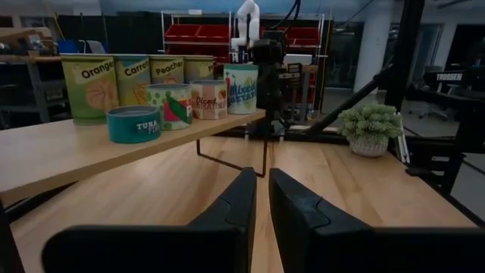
shallower of the green can at (89, 74) and the small blue-grey-topped can at (133, 120):
The small blue-grey-topped can.
the green can at (89, 74) end-to-end length:
97 mm.
